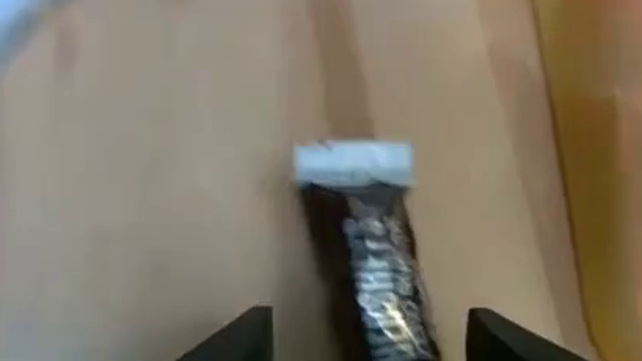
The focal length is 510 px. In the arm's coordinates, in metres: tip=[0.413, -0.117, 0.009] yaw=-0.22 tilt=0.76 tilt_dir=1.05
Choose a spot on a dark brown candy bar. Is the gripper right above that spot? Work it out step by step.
Dark brown candy bar: at (382, 299)
Going straight down, the gripper lands at: (378, 339)
Error right in the image ≈ 0.001 m
Error up in the image ≈ 0.009 m
Image right, in the arm's axes = (cos(yaw), sin(yaw)) = (cos(-0.22), sin(-0.22)) = (0.976, -0.218)
Image up, in the arm's axes = (-sin(yaw), cos(yaw)) = (0.218, 0.976)
Move = error right · image right + error up · image up = 0.001 · (0.976, -0.218) + 0.009 · (0.218, 0.976) = (0.003, 0.009) m
New position = tip + move = (0.413, -0.117) + (0.003, 0.009) = (0.416, -0.108) m
Distance to move = √(0.003² + 0.009²) = 0.009 m
Lined up (within 0.02 m)? 0.009 < 0.02, so yes
